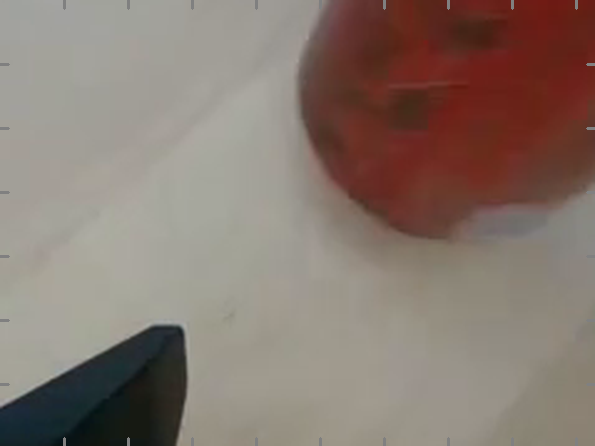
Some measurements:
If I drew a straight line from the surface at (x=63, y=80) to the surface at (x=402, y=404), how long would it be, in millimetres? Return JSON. {"value_mm": 108}
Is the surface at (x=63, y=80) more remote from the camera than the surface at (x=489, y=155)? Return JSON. {"value": true}
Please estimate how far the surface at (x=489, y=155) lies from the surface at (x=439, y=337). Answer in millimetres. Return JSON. {"value_mm": 57}
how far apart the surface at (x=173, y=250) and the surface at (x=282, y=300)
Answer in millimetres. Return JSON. {"value_mm": 27}
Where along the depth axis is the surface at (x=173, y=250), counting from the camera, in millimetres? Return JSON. {"value_mm": 183}
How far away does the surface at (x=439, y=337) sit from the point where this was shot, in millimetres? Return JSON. {"value_mm": 181}
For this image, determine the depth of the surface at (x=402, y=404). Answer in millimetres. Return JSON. {"value_mm": 176}
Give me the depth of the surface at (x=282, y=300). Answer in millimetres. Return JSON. {"value_mm": 181}
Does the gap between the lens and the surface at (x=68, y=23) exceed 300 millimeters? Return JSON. {"value": false}
